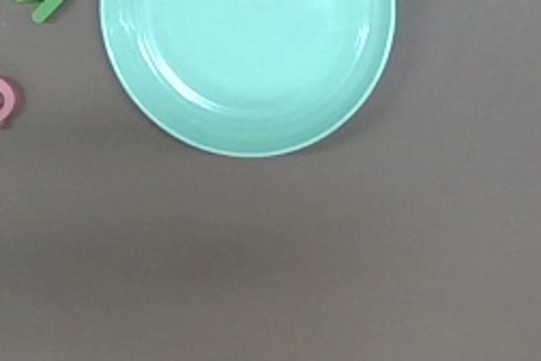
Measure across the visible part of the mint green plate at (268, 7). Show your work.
Physical span ≈ 19.7 cm
Edges: (101, 7), (393, 7)
Span in the image = 393 - 101 = 292 px
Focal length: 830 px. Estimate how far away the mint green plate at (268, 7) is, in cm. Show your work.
Depth = focal length × physical span / span in the image = 830 × 19.7 / 292 = 56.0 cm
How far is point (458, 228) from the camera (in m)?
0.606
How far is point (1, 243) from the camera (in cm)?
61.9
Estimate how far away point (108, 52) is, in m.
0.562
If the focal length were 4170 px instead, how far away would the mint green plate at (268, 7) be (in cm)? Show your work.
Depth = focal length × physical span / span in the image = 4170 × 19.7 / 292 = 281.3 cm
